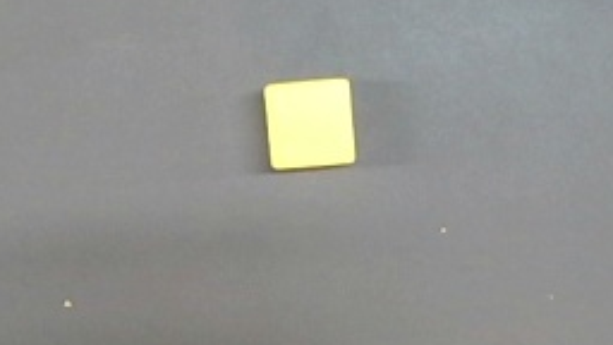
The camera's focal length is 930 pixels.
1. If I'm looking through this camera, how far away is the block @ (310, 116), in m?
Around 0.537 meters.
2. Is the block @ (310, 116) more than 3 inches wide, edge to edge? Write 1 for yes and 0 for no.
0
